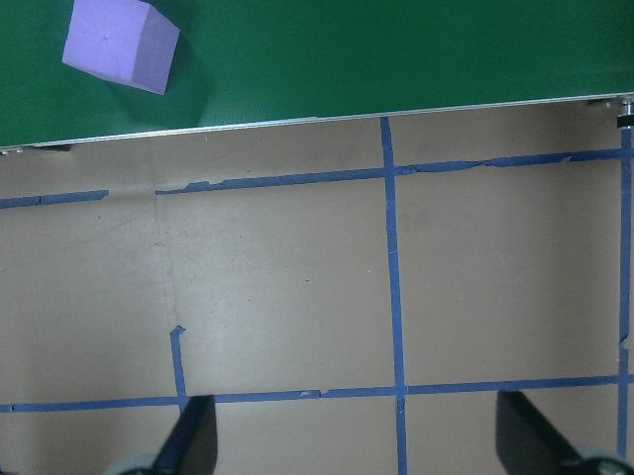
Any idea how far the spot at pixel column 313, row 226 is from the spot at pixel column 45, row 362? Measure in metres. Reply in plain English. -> The straight-line distance between the spot at pixel column 313, row 226 and the spot at pixel column 45, row 362 is 0.350 m.
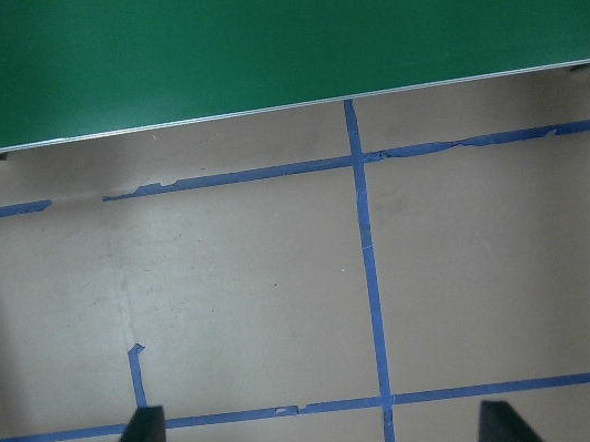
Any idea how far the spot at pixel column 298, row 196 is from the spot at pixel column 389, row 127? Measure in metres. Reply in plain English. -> The straight-line distance between the spot at pixel column 298, row 196 and the spot at pixel column 389, row 127 is 0.107 m.
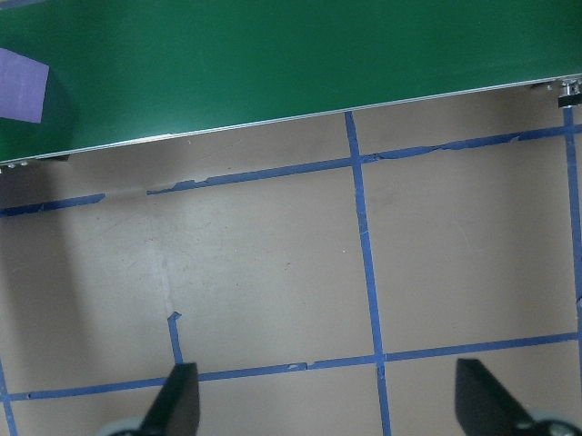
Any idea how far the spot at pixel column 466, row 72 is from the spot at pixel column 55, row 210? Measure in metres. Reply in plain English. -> The straight-line distance between the spot at pixel column 466, row 72 and the spot at pixel column 55, row 210 is 0.487 m.
